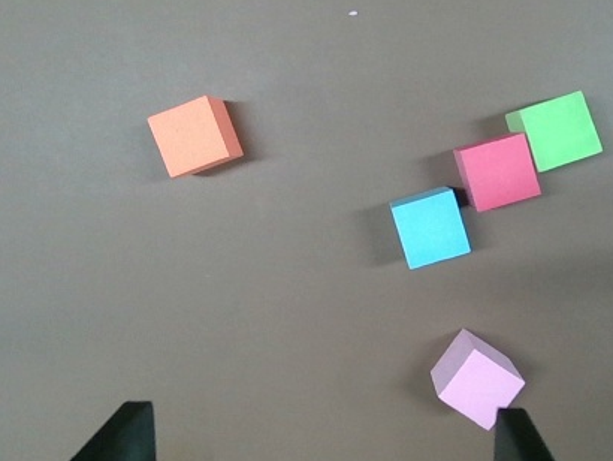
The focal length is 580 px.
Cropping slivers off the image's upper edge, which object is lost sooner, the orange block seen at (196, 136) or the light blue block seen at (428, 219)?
the orange block
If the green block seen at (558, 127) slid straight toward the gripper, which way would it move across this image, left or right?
left
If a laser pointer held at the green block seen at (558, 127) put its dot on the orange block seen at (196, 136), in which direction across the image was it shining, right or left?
left
